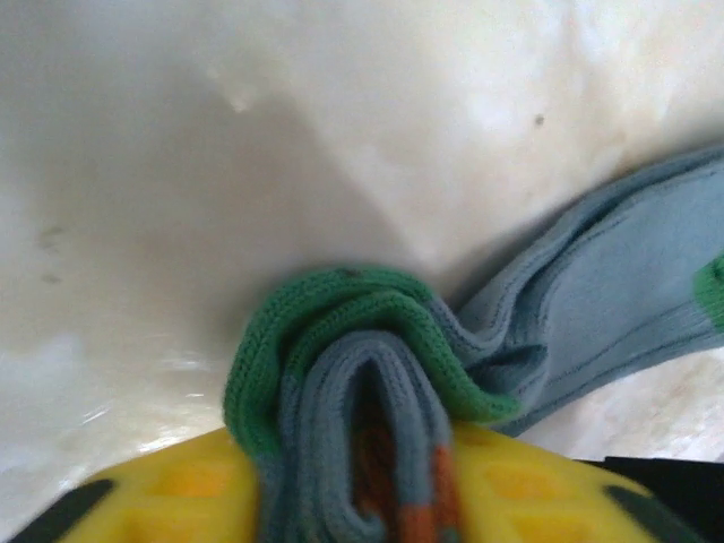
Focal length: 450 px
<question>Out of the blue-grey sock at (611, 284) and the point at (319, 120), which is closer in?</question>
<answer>the point at (319, 120)</answer>
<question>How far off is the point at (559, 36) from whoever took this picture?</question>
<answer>73 mm</answer>
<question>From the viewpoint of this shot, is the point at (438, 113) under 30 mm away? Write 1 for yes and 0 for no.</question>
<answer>0</answer>
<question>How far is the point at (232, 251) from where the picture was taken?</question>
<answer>67 mm</answer>
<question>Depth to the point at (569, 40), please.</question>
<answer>74 mm</answer>
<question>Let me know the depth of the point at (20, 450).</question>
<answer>70 mm</answer>
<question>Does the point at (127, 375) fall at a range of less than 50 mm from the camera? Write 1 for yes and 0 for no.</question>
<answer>0</answer>
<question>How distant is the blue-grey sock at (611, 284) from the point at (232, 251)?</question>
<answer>94 mm</answer>
